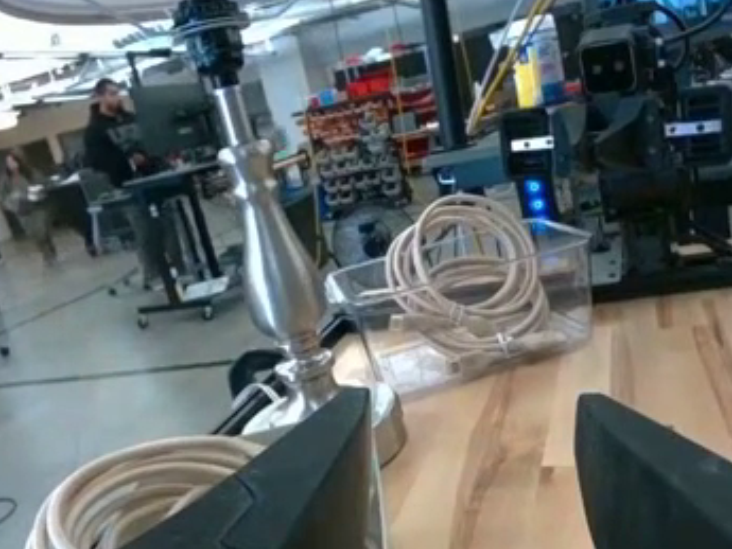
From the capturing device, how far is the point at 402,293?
22.60 inches

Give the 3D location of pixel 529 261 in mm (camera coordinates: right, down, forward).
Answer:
(138, -10, 569)

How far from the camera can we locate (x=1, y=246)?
487.3 cm

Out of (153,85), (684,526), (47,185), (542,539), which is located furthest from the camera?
(47,185)

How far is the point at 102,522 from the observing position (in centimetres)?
33.7

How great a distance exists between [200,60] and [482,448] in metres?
0.31

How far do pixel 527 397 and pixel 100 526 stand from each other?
0.28 m

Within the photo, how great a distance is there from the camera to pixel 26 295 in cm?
483.3

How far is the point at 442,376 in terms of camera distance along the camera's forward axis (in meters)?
0.54

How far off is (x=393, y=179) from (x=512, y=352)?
137.44 inches

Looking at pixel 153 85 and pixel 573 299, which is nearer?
pixel 573 299

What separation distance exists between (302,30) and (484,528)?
3.98m

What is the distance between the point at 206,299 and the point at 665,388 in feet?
12.09

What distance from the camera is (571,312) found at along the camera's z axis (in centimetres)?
56.9

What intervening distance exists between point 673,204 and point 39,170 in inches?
196.93

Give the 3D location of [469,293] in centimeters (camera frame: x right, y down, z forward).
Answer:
(9.3, 1.7, 60.1)

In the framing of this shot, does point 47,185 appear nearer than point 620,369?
No

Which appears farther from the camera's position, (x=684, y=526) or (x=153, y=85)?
(x=153, y=85)

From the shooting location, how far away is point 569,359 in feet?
1.66

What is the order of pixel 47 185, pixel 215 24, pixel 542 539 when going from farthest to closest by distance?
pixel 47 185, pixel 215 24, pixel 542 539

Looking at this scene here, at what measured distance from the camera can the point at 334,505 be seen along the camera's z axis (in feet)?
0.26

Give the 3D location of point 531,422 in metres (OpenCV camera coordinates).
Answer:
(0.108, 0.096, 0.435)

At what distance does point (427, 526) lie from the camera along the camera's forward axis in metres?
0.37
